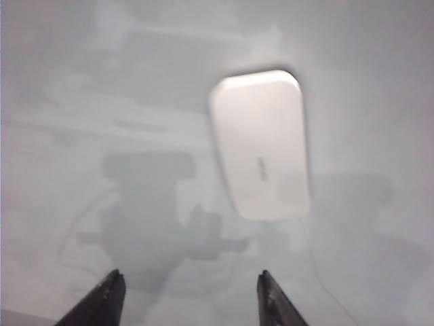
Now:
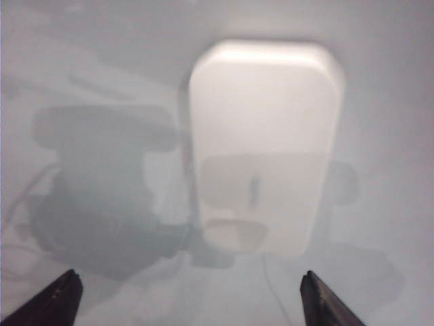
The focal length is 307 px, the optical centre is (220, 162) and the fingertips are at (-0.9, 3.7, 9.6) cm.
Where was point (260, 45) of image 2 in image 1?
[248, 76]
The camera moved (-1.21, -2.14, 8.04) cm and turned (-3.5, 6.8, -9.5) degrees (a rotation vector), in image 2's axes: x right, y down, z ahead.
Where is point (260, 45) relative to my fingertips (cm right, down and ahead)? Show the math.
Same point in image 1: (248, 76)
Lens distortion: small
Corrected for the turn = (248, 76) rotated by (3.5, -6.8, 9.5) degrees = (227, 59)
Shift in x = 227 - 260 = -33 px
Pixels from centre = 227 - 220 = 7 px
Depth = (focal length * move right - pixels from centre * move ahead) / shift = (307 * (-1.21) - 7 * 8.04) / (-33) = (-371.47 - 56.28) / (-33) = -427.75 / (-33) = 13.0 cm
Right of the camera = (x - centre x) * depth / focal length = (260 - 220) * 13.0 / 307 = 1.7 cm
Down from the camera = (y - centre y) * depth / focal length = (45 - 162) * 13.0 / 307 = -5.0 cm
Offset = (right, down, depth) - fingertips = (1.7, -5.0, 13.0) - (-0.9, 3.7, 9.6) = (2.6, -8.7, 3.4) cm
Between the fingers? no
